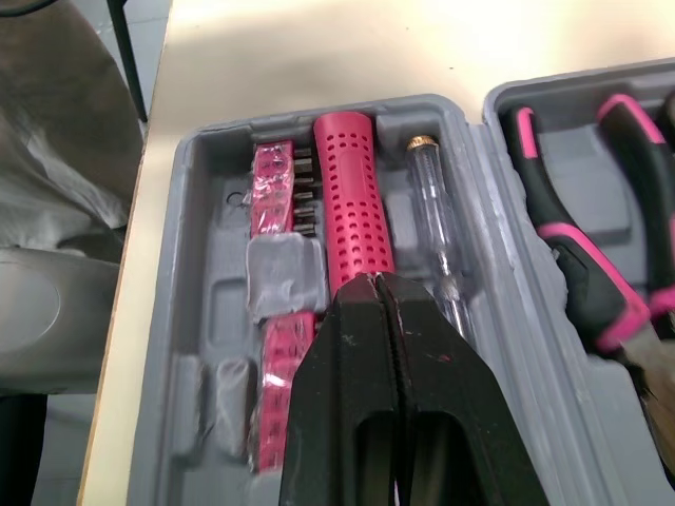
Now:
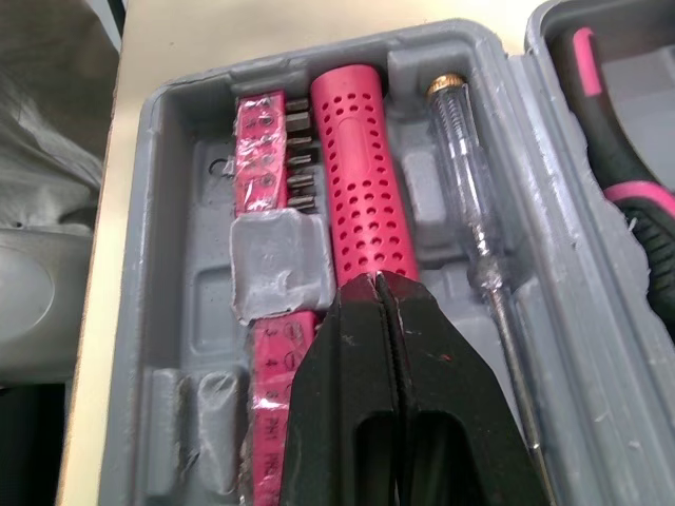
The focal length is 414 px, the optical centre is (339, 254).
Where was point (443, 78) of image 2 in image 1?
[419, 138]
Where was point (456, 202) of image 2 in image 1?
[426, 234]
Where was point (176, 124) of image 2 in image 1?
[203, 162]
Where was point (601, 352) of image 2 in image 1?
[529, 346]
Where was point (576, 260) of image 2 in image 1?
[513, 279]
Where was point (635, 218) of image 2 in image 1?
[558, 251]
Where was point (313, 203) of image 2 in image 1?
[314, 230]
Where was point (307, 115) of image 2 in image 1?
[310, 161]
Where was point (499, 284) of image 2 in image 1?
[457, 297]
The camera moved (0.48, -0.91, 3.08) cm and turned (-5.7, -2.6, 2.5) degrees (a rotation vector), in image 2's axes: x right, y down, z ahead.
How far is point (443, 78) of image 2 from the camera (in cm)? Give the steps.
Same point in image 1: (419, 138)
Lens distortion: small
Corrected for the turn = (419, 138) rotated by (5.7, 2.6, -2.5) degrees = (435, 87)
Disparity in y = 87 - 78 = 9 px, too small to triangulate
Depth by eye ≈ 12.9 cm
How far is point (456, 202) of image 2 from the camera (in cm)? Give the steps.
Same point in image 1: (426, 234)
Lens distortion: small
Corrected for the turn = (426, 234) rotated by (5.7, 2.6, -2.5) degrees = (445, 188)
Disparity in y = 188 - 202 = -14 px
Pixels from centre = 188 - 254 = -66 px
Depth = (focal length * move down - pixels from centre * move ahead) / disparity = (414 * (-0.91) - (-66) * 3.08) / (-14) = (-376.74 - (-203.28)) / (-14) = -173.46 / (-14) = 12.4 cm
